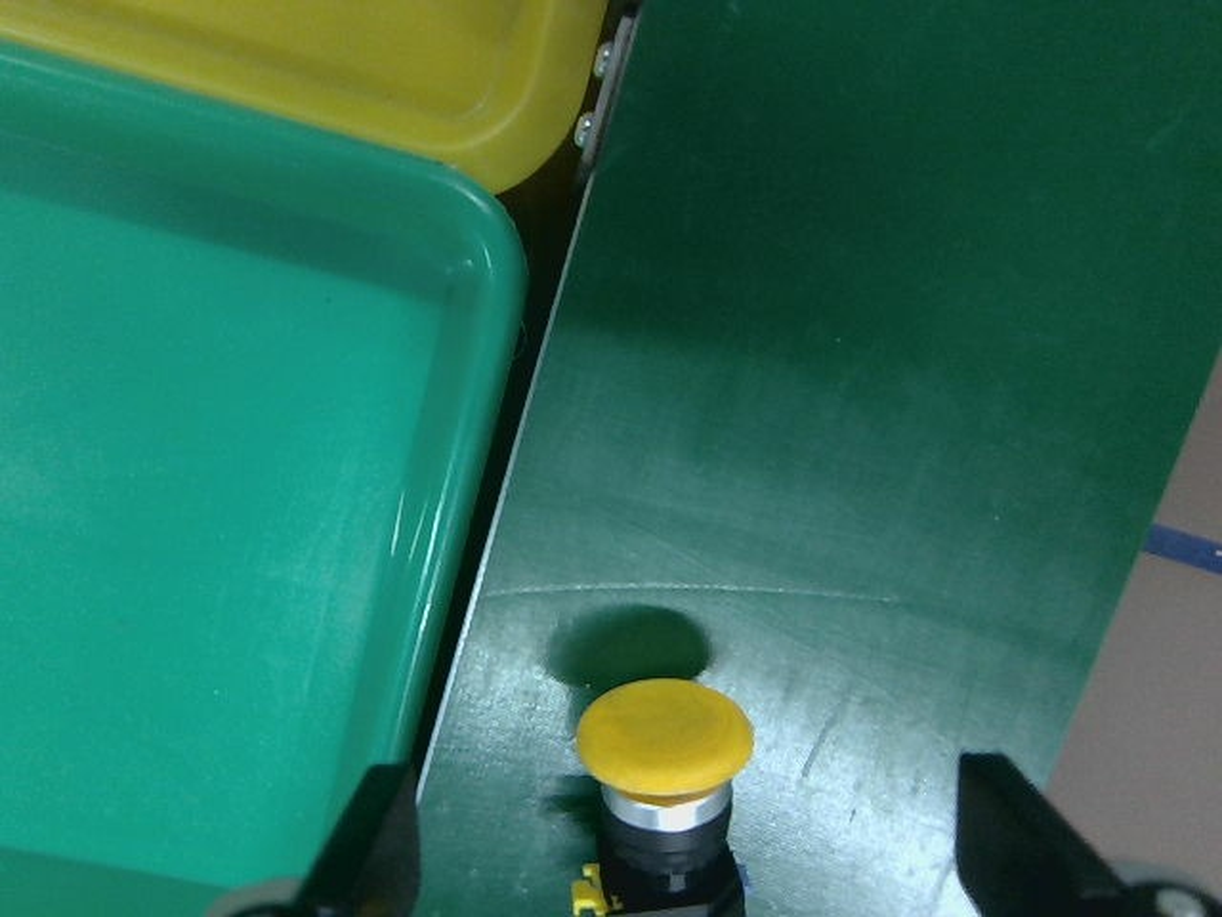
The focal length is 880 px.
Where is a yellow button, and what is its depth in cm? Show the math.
Location: (659, 736)
Edges: (577, 738), (751, 738)
Span in the image = 751 - 577 = 174 px
Actual span: about 3.9 cm
Distance from the camera = focal length * actual span / span in the image = 880 * 3.9 / 174 = 19.7 cm
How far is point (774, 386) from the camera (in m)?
0.198
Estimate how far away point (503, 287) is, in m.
0.222
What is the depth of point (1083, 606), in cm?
21.4
